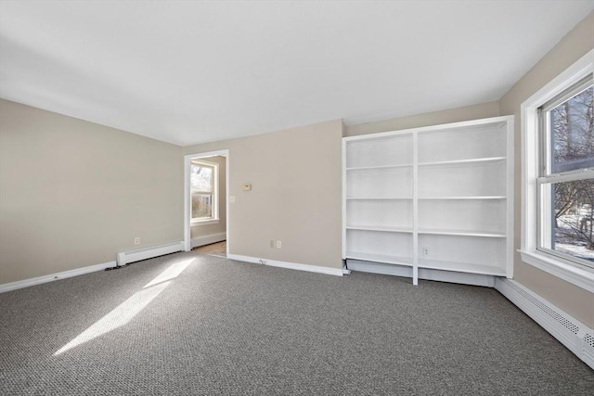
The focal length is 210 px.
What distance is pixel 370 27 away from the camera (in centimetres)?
155

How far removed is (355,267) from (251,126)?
114 inches

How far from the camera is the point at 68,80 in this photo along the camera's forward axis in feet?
7.29

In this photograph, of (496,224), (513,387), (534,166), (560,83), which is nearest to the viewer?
(513,387)

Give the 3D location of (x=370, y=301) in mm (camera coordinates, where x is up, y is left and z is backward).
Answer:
(-1173, -833, -2406)

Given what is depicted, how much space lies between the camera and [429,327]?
6.27 feet

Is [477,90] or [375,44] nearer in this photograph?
[375,44]

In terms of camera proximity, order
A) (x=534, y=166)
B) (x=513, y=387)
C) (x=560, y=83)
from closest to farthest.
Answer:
(x=513, y=387), (x=560, y=83), (x=534, y=166)

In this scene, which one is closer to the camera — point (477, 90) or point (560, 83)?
point (560, 83)

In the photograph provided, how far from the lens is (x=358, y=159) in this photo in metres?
3.45

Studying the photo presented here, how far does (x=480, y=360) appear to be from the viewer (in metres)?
1.51

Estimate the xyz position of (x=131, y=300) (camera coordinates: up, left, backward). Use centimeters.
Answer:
(-117, 188, -242)

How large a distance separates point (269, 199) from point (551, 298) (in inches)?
136

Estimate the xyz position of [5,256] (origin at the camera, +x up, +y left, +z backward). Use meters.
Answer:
(-0.72, 3.61, -2.64)

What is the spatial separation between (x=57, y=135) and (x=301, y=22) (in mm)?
3833

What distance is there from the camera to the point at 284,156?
371 centimetres

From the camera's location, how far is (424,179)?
9.99 ft

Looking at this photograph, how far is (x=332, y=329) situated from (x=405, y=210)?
2.06 meters

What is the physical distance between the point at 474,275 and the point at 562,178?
1568 mm

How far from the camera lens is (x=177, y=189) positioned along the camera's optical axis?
474 centimetres

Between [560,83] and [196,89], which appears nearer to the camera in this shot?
[560,83]

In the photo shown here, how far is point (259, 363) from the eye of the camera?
1497 mm

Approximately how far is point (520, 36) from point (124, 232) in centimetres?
563
